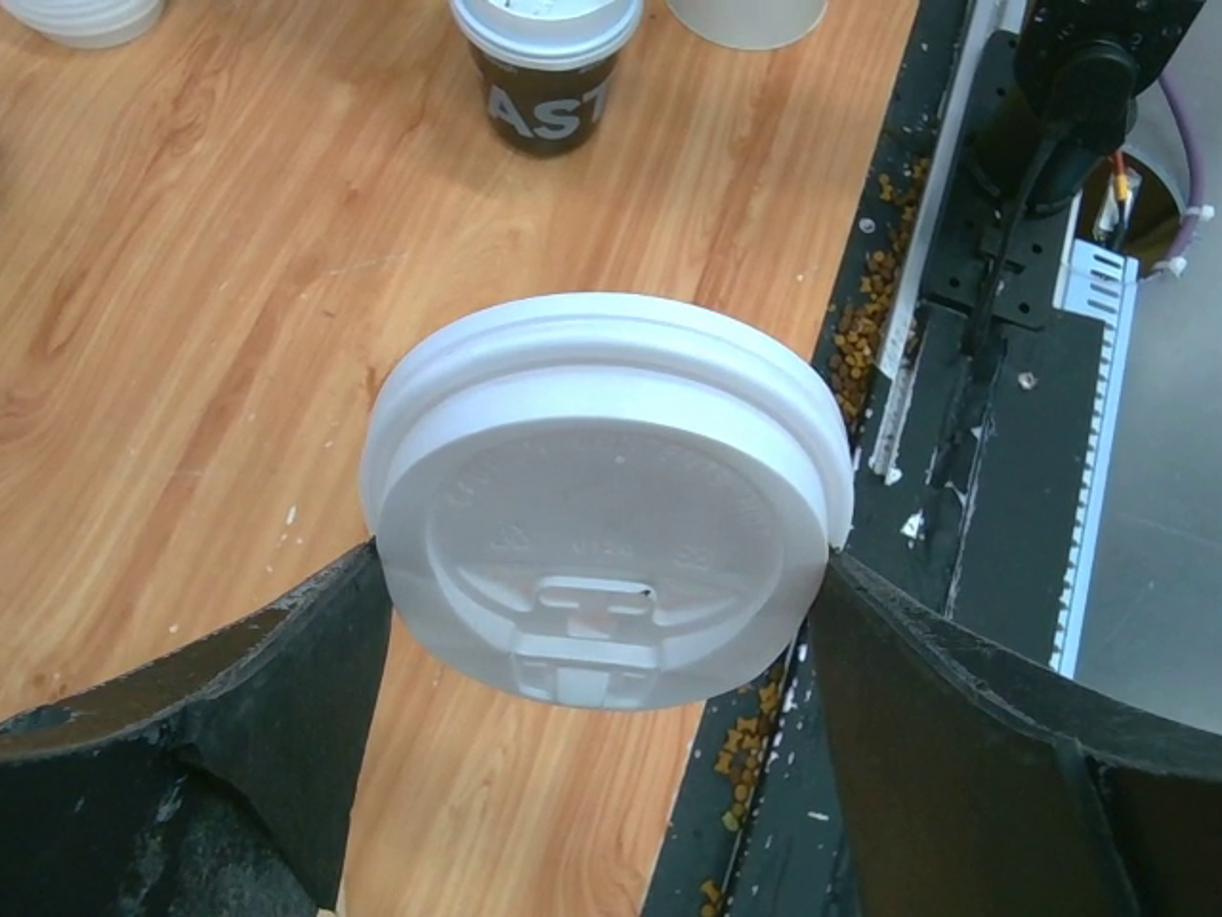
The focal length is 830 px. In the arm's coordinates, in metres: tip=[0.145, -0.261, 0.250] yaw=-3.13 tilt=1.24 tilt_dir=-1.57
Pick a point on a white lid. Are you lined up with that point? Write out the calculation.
White lid: pixel (608, 459)
Where the gripper would land if lowered straight down: (603, 563)
Error right in the picture ≈ -0.001 m
Error up in the picture ≈ 0.007 m
Picture right, in the arm's axes = (cos(yaw), sin(yaw)) = (cos(-3.13), sin(-3.13)) = (-1.000, -0.012)
Picture up, in the arm's axes = (-sin(yaw), cos(yaw)) = (0.012, -1.000)
Move = error right × picture right + error up × picture up = -0.001 × (-1.000, -0.012) + 0.007 × (0.012, -1.000) = (0.001, -0.007) m
New position = tip + move = (0.145, -0.261) + (0.001, -0.007) = (0.146, -0.268) m
Length of the move = √(0.001² + (-0.007)²) = 0.007 m
Lined up (within 0.02 m)? 0.007 < 0.02, so yes
